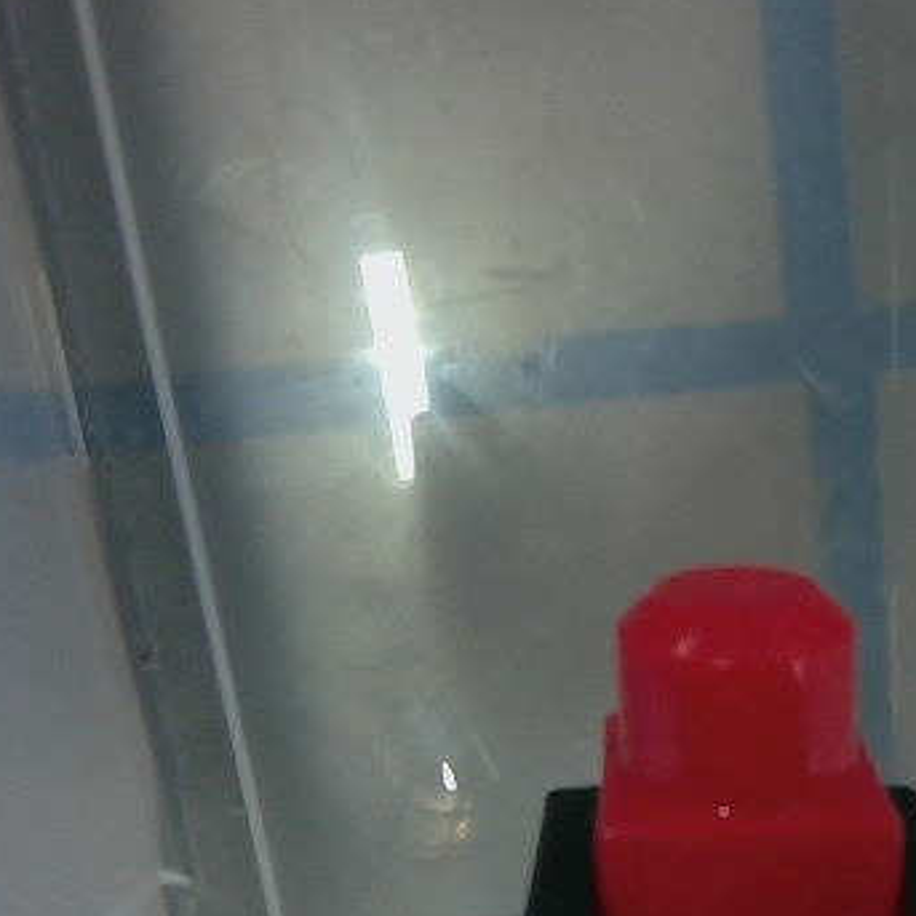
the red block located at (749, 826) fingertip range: 4.4cm.
